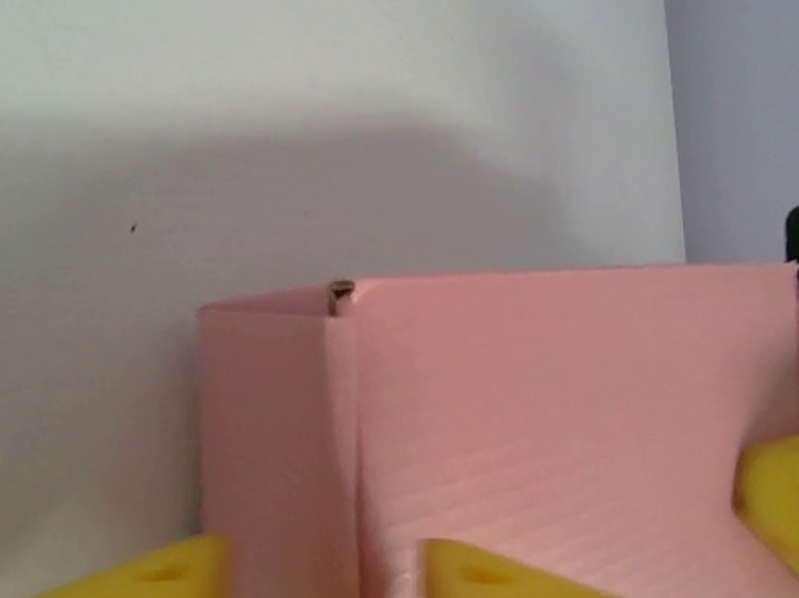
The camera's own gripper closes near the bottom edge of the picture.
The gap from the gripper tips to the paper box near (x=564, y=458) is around 0.05 metres.
